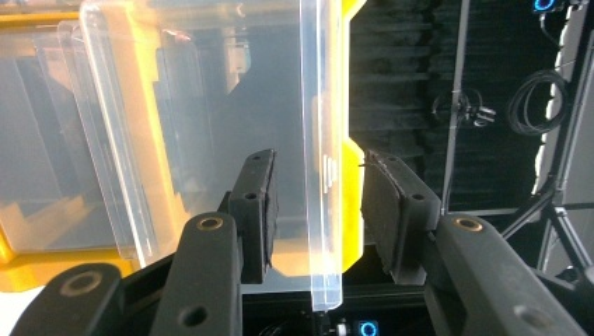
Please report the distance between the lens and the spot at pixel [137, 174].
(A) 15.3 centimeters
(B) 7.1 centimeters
A
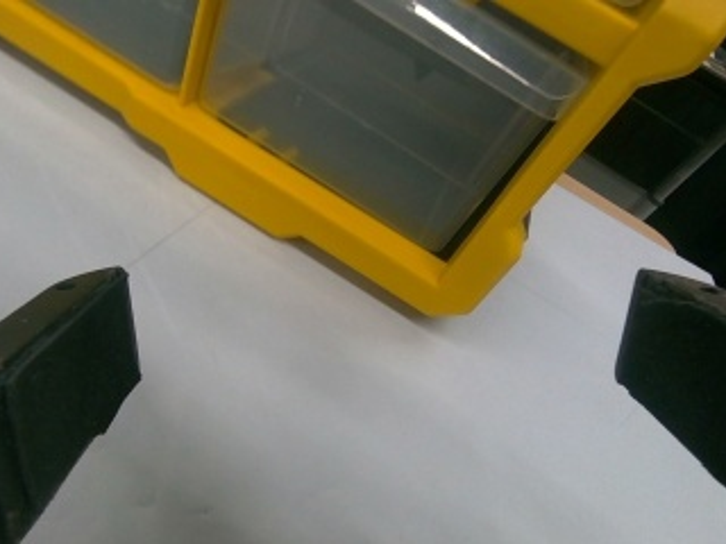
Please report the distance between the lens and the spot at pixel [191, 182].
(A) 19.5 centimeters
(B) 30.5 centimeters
A
